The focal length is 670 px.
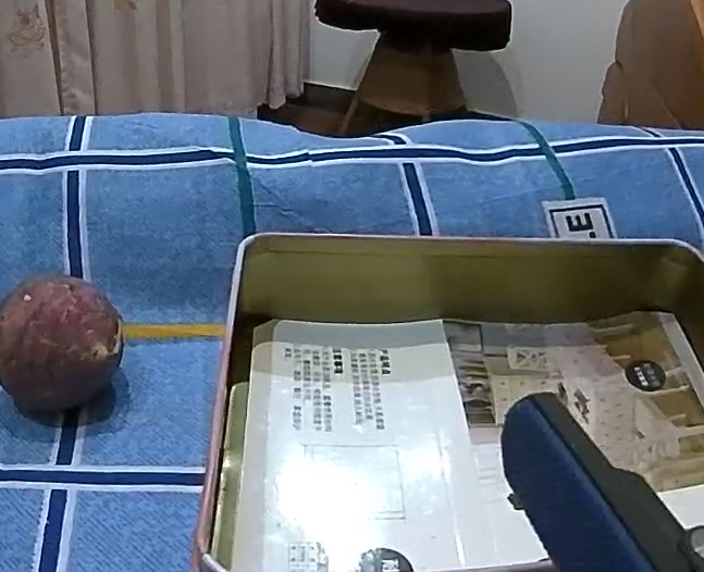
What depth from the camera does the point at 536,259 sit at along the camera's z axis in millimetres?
274

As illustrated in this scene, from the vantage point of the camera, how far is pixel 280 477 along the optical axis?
8.54 inches

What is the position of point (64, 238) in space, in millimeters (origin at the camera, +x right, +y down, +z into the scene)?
(-125, -19, 272)

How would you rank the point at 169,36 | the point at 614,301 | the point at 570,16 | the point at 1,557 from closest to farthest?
the point at 1,557, the point at 614,301, the point at 169,36, the point at 570,16

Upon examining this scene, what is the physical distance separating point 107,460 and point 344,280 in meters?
0.12

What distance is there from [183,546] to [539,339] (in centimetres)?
17.3

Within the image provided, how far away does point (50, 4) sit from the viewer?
48.39 inches

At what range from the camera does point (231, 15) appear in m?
1.91

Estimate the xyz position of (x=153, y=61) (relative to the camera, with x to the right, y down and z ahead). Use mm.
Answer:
(-510, -587, 1622)

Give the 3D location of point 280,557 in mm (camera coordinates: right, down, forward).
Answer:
(-19, 83, 191)

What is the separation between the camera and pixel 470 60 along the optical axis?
2369mm

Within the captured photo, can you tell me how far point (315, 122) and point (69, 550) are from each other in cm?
225.5

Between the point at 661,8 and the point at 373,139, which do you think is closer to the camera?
the point at 373,139

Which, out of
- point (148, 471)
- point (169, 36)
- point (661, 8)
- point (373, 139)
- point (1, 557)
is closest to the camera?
point (1, 557)

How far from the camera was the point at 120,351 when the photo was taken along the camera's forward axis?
226mm

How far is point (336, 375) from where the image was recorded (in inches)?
10.27

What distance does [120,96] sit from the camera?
155.2cm

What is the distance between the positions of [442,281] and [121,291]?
5.36 inches

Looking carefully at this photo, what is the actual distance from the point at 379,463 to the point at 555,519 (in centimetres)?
13.5

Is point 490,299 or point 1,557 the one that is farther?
point 490,299

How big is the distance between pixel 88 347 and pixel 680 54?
1352 millimetres

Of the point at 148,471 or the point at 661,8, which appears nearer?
the point at 148,471

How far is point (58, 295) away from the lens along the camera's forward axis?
0.22 metres
